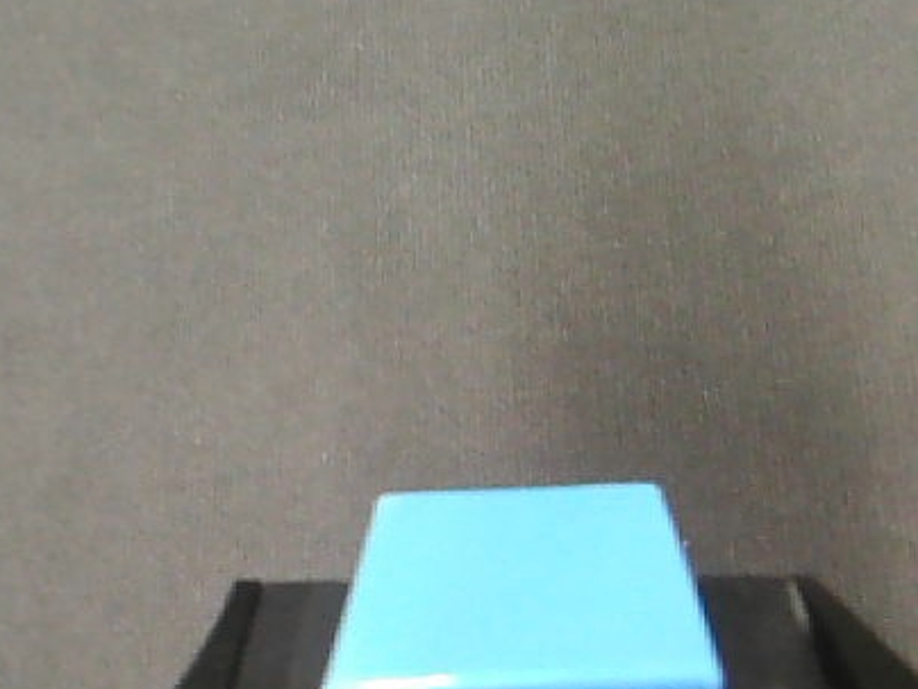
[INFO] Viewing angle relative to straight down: 22 degrees
